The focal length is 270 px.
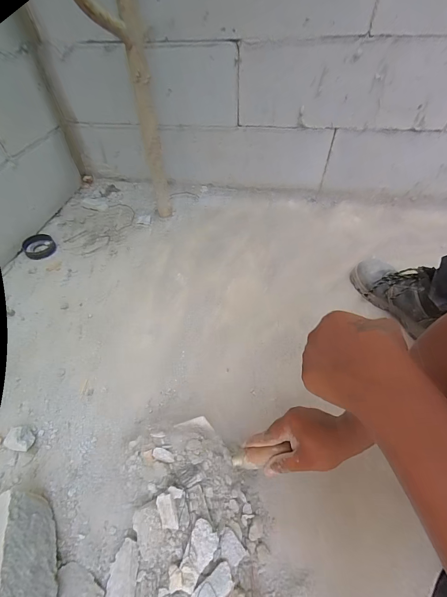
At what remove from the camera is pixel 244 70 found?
0.719m

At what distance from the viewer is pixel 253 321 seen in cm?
65.7

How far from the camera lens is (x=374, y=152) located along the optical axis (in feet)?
2.912

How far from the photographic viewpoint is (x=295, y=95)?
78.3cm

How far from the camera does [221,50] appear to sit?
29.80 inches

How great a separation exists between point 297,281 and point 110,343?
50.0cm

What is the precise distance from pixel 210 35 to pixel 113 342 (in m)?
0.918

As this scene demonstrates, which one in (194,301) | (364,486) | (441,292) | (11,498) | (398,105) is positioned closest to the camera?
(11,498)

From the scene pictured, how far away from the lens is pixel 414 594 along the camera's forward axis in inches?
13.97

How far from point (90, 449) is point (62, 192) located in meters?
0.930

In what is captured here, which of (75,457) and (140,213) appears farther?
(140,213)

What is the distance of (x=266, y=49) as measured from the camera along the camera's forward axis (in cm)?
70.6

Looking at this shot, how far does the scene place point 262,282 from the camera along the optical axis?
747 mm

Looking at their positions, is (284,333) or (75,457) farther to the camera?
(284,333)

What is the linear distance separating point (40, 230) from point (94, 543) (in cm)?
85.0

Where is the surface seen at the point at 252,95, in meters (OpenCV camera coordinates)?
(0.082, -0.574, 0.775)

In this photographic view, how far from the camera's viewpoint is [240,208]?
3.185ft

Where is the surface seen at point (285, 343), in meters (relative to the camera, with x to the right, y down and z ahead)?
(0.137, 0.099, 0.605)

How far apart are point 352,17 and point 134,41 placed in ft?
1.797

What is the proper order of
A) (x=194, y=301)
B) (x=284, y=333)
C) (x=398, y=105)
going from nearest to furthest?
(x=284, y=333) → (x=194, y=301) → (x=398, y=105)

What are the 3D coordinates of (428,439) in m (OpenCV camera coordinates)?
(0.115, 0.079, 0.153)

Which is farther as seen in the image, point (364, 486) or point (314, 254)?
point (314, 254)

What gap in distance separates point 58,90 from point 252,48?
0.647 m
